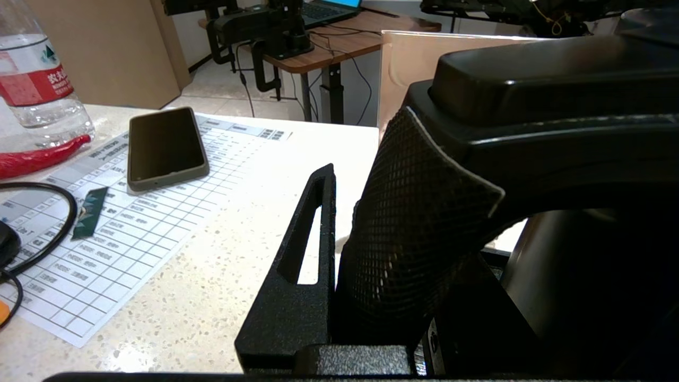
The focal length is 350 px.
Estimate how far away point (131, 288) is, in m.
0.246
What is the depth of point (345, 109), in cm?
153.1
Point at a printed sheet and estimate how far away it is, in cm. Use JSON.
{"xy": [133, 227], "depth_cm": 29.8}
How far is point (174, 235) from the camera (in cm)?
29.1
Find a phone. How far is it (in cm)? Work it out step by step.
Pixel: (165, 146)
Edge pixels: (128, 157), (201, 139)
Apparent span = √((201 - 128)² + (157 - 139)²) = 75 px
Physical span ≈ 7.8 cm
Distance from the camera = focal length × physical span / apparent span = 350 × 7.8 / 75 = 36.4 cm
